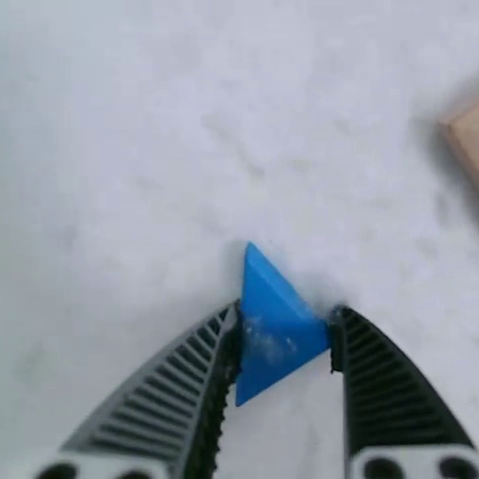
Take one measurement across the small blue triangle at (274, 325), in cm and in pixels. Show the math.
True size ≈ 2.1 cm
Edge pixels: (242, 324), (327, 328)
Apparent size = √((327 − 242)² + (328 − 324)²) = 85 px
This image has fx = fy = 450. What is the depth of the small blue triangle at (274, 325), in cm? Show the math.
Distance from the camera = focal length × true size ÷ apparent size = 450 × 2.1 ÷ 85 = 11.1 cm
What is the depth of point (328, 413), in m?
0.134
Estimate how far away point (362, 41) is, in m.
0.097
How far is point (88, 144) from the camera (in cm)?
10.7
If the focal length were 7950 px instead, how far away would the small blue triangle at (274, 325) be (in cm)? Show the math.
Distance from the camera = focal length × true size ÷ apparent size = 7950 × 2.1 ÷ 85 = 196.4 cm
